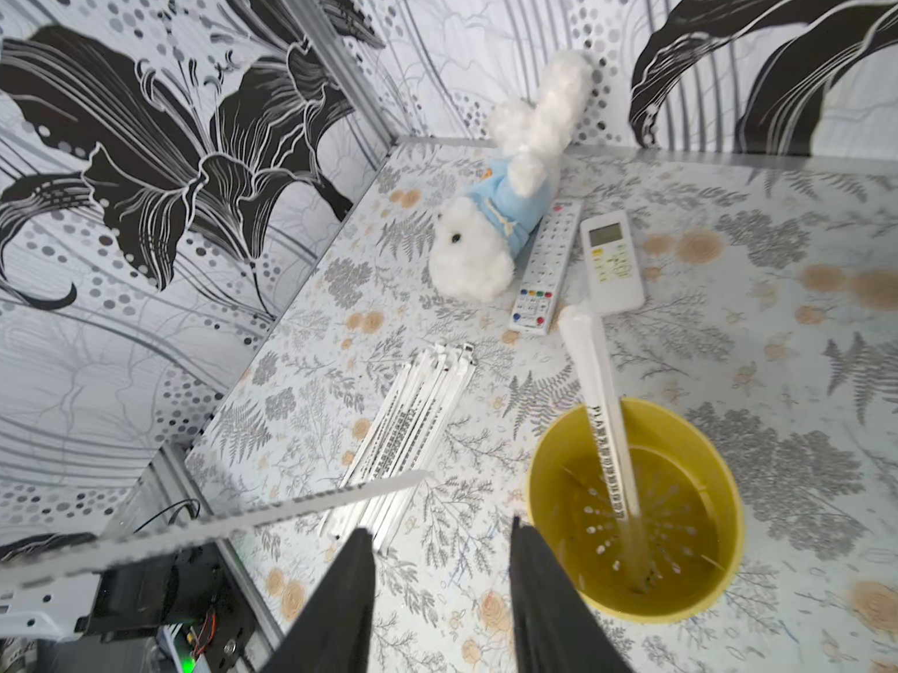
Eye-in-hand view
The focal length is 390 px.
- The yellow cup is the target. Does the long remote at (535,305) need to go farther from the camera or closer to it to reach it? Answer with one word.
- Closer
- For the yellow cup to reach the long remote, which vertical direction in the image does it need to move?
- Up
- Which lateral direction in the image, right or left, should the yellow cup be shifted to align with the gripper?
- Left
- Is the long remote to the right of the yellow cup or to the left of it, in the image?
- Left
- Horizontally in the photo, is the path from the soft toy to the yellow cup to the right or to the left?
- Right
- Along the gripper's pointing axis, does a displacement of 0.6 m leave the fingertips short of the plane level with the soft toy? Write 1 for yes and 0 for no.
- 0
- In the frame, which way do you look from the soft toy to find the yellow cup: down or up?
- Down
